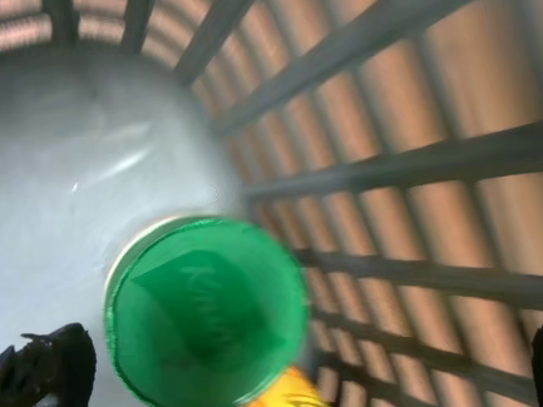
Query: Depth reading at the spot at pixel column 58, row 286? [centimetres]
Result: 20 centimeters.
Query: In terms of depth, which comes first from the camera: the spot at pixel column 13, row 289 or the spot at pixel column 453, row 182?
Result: The spot at pixel column 453, row 182.
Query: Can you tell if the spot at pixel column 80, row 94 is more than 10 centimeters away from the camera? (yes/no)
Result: Yes.
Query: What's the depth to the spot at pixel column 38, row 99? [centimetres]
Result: 20 centimeters.
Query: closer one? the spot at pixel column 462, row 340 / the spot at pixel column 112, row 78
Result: The spot at pixel column 462, row 340.
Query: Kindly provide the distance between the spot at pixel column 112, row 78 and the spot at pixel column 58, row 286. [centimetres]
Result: 10 centimeters.
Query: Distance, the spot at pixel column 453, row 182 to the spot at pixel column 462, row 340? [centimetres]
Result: 6 centimeters.
